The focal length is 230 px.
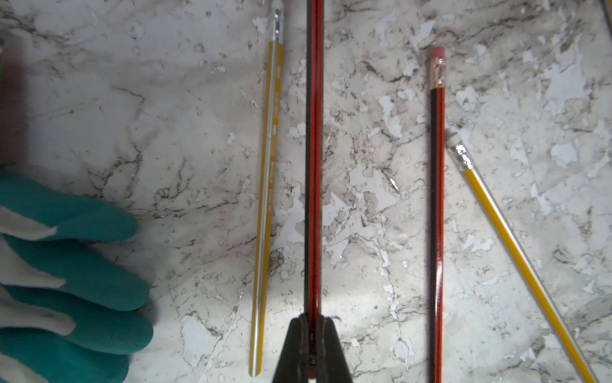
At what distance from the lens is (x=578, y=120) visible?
126 millimetres

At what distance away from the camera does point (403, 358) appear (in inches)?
5.26

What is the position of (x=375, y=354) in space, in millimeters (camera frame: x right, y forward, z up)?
(41, 133, -90)

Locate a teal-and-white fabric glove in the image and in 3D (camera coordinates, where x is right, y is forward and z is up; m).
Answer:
(66, 267), at (-0.113, 0.108, -0.034)

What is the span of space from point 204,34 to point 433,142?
13.1 cm

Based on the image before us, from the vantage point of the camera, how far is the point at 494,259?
130 millimetres

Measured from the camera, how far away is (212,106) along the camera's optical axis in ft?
0.405

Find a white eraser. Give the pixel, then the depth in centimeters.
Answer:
[278, 4], 12.1 centimeters

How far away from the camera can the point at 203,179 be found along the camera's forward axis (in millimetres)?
126

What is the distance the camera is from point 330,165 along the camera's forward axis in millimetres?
126

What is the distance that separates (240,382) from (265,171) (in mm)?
118

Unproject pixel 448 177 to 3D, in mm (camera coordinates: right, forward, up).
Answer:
(79, 127, 7)

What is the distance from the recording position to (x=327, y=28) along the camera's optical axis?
0.122 meters

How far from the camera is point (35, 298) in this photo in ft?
0.358

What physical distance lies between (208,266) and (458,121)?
0.156 m

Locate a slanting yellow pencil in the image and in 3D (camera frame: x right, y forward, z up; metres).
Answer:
(509, 245), at (0.116, 0.129, -0.029)

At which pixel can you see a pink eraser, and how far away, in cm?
(437,52), 11.9 cm

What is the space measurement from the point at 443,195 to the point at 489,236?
37 mm

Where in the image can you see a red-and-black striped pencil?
(313, 149)
